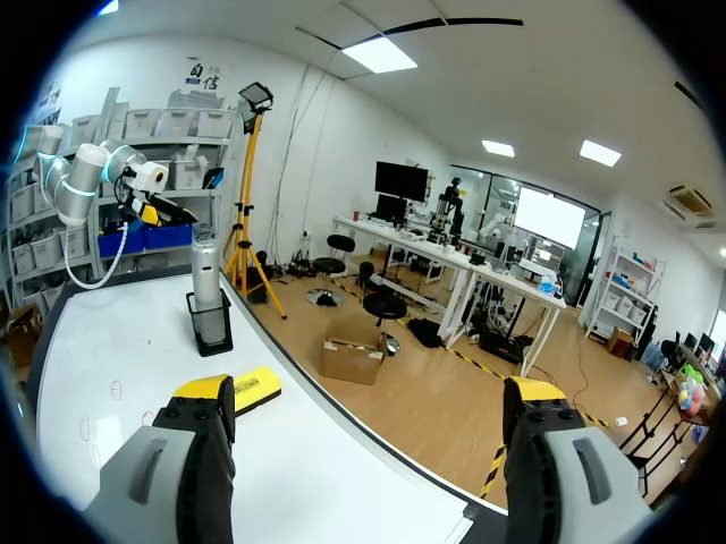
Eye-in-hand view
The scene depth at pixel (352, 398) is 1.26 metres.
Between pixel (264, 137) and pixel (334, 183), the one more in the foreground is pixel (264, 137).
Between pixel (292, 292) and pixel (385, 251), the nearer to the camera turns out to be pixel (292, 292).
